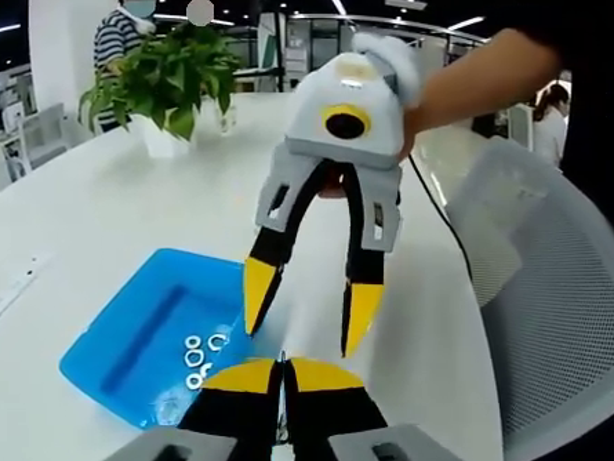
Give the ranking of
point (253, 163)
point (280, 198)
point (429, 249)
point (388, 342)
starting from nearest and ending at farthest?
point (280, 198)
point (388, 342)
point (429, 249)
point (253, 163)

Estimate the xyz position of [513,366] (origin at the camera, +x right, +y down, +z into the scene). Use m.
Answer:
(0.214, 0.136, 0.217)

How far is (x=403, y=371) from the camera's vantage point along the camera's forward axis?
226 mm

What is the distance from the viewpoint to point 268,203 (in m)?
0.196

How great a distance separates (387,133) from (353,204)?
57mm

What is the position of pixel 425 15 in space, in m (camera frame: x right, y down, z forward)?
(2.434, -4.138, 4.207)

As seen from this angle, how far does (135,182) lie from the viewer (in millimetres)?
529

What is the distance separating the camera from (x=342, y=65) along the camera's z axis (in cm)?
14.9

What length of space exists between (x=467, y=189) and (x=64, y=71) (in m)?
3.337

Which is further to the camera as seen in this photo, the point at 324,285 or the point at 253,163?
the point at 253,163

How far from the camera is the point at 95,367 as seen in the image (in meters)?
0.177

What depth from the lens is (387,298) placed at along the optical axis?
0.301 metres

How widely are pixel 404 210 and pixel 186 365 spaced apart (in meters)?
0.390

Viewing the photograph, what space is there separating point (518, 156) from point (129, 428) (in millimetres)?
562

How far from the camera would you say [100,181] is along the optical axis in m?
0.542

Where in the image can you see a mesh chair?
(565, 297)

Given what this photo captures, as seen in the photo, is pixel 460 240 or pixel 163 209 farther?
pixel 163 209

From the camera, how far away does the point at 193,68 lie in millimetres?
506
